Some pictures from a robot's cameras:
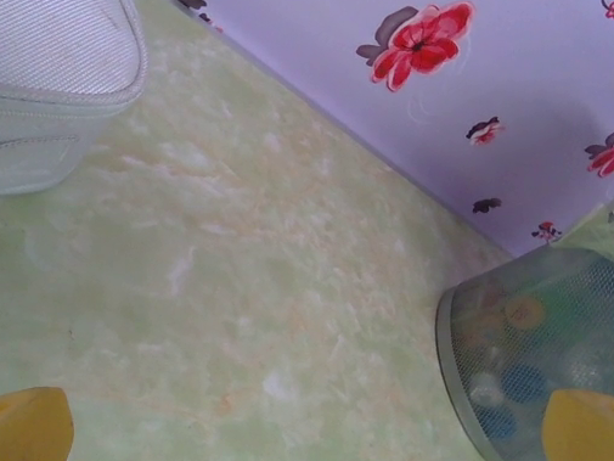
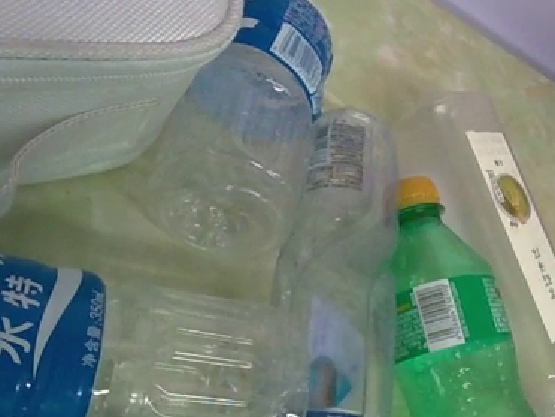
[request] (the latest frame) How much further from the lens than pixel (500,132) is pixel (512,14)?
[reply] ~175 millimetres.
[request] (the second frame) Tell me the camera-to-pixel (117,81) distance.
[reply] ~196 millimetres.
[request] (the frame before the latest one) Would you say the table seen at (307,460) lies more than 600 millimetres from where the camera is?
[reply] No.
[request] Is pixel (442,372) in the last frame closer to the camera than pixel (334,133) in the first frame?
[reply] Yes.
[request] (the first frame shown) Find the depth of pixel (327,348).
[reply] ~371 millimetres.
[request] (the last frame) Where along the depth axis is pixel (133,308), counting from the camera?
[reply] ~190 millimetres.
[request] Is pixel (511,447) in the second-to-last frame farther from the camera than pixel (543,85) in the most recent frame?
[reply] No.
